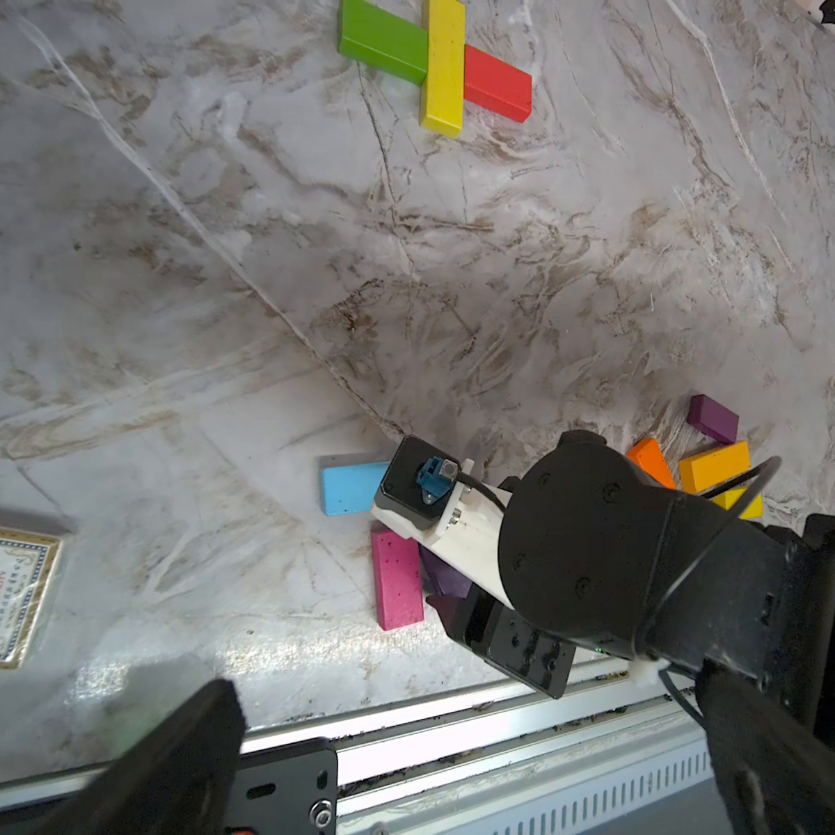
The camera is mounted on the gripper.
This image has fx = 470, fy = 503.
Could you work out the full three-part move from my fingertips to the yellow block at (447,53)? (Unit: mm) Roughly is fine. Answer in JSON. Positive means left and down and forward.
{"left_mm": 18, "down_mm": -164, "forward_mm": 356}
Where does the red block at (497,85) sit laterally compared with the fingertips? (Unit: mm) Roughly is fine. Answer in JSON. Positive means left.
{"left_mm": -20}
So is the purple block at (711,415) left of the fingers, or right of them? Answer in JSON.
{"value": "right"}
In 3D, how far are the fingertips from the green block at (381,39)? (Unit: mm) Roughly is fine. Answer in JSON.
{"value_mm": 376}
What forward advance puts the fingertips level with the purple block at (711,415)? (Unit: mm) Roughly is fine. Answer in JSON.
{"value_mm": 360}
